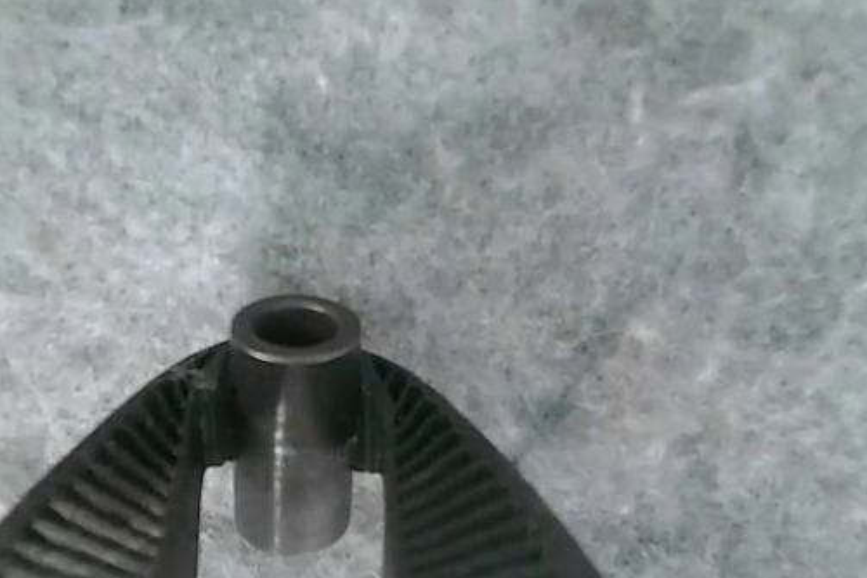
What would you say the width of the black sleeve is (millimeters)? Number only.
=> 17
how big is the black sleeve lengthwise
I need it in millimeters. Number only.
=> 39
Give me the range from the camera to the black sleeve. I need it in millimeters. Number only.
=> 112
